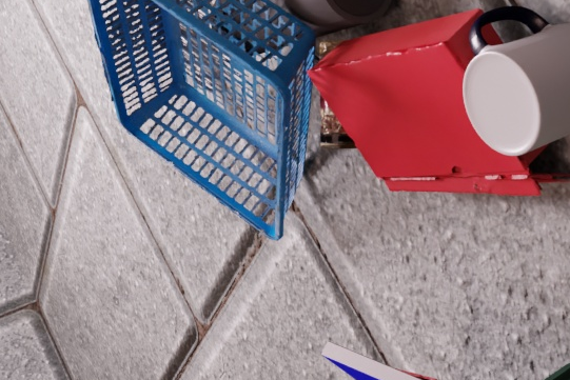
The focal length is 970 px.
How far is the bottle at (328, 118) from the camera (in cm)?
95.5
